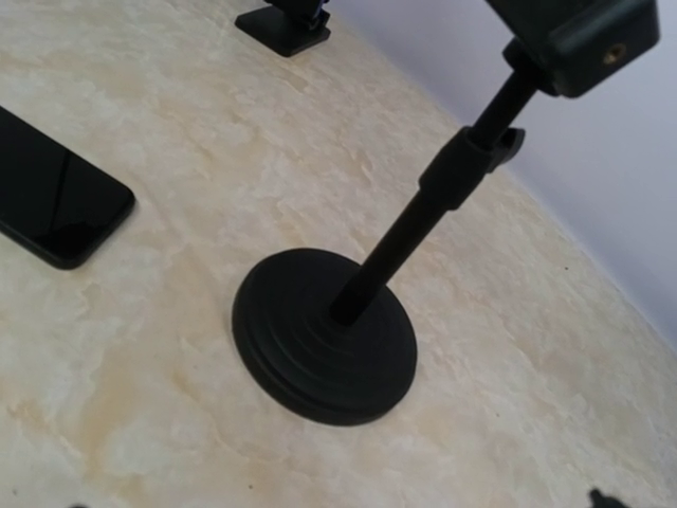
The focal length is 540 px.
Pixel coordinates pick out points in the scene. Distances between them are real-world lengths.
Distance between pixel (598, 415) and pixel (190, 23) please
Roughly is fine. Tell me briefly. Looks like 495 millimeters.
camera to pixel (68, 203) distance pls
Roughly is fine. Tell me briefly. Around 278 millimeters.
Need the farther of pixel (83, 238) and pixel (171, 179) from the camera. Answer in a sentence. Pixel (171, 179) is the more distant one.
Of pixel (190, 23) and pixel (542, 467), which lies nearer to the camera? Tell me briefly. Should be pixel (542, 467).
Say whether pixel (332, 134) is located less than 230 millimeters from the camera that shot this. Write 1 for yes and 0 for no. 0
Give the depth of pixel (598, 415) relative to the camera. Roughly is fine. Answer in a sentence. It's roughly 379 millimeters from the lens.
